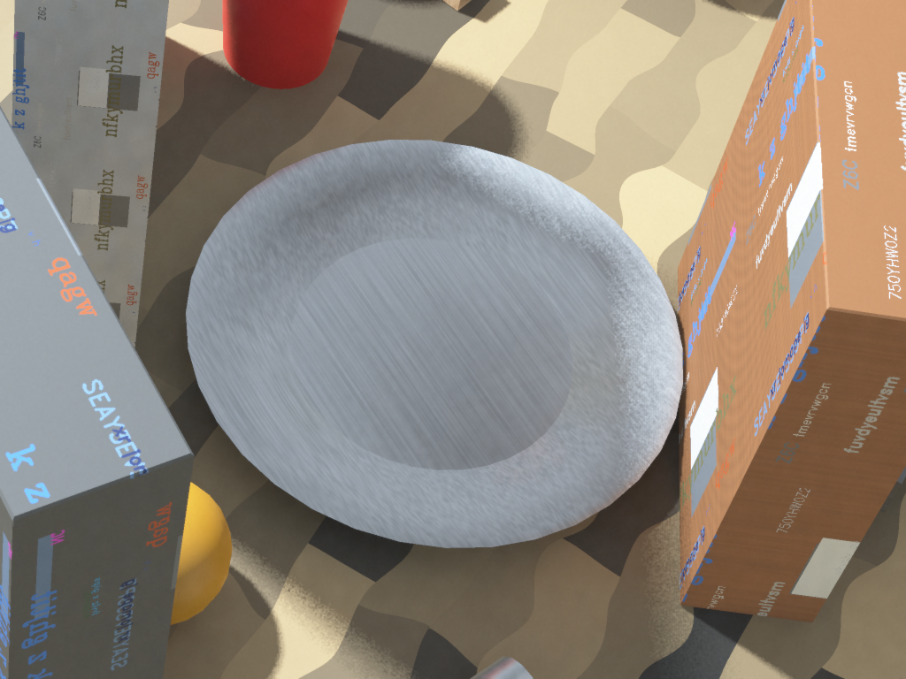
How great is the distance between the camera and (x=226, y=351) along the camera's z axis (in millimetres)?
988

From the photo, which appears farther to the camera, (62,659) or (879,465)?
(879,465)

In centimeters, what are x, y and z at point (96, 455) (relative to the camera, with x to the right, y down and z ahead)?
(-9.6, 3.1, 62.6)

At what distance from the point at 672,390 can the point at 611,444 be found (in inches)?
1.56

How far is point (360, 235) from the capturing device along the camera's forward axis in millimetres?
1048

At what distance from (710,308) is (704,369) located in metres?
0.027

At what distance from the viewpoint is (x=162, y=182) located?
1.054 m

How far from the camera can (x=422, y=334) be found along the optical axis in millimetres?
1023

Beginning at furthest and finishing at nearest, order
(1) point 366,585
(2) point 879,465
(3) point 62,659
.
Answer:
(1) point 366,585 → (2) point 879,465 → (3) point 62,659

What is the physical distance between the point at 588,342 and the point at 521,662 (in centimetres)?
16.3

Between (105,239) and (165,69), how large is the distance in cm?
19.9

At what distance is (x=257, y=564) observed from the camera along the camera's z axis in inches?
37.23

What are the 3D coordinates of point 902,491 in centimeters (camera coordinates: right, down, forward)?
(19.8, 6.7, 102.2)

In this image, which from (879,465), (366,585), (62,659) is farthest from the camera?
(366,585)

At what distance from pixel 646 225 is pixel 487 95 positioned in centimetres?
10.3

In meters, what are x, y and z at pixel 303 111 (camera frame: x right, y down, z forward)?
(-0.070, -0.107, 1.094)

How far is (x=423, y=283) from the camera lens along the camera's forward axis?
1.040 m

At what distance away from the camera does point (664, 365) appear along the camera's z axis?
1019 millimetres

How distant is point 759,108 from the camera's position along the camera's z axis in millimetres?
951

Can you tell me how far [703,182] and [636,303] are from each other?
9.9cm

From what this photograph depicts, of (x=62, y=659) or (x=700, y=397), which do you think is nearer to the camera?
(x=62, y=659)

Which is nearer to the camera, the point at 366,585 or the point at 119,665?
the point at 119,665

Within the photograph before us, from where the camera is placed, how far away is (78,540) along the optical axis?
0.637 metres
